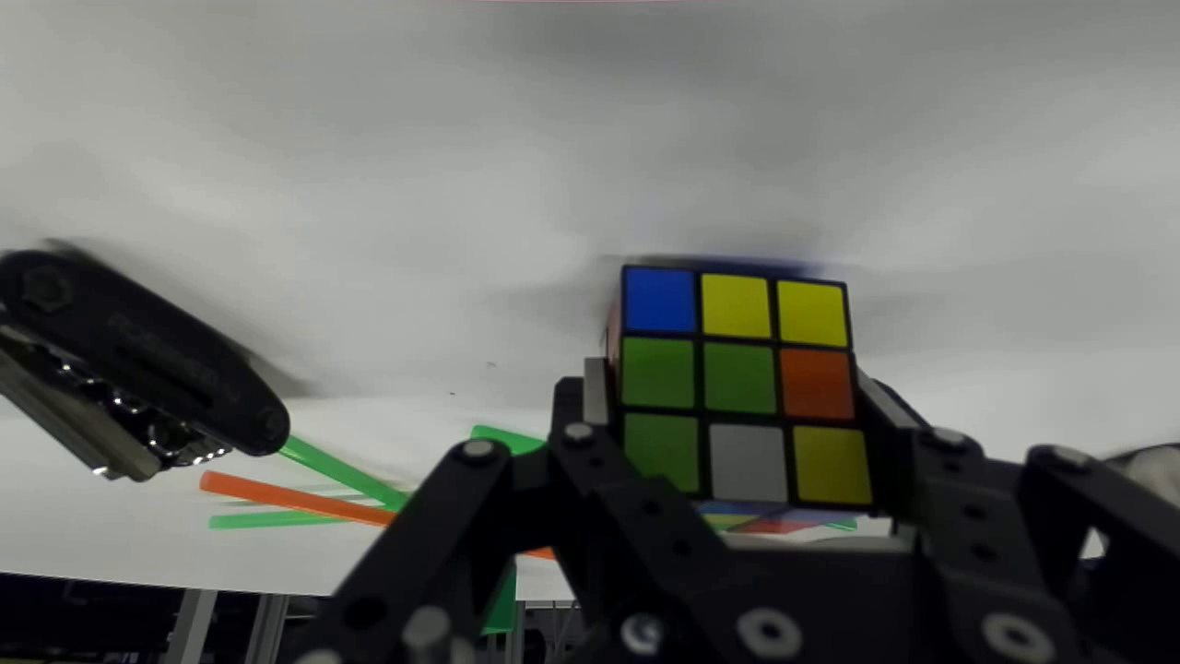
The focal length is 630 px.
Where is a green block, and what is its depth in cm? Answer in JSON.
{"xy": [657, 358], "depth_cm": 14.7}
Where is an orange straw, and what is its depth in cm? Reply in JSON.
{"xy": [218, 482], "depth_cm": 23.9}
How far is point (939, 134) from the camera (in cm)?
12.1
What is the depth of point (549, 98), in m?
0.113
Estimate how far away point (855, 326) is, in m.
0.183
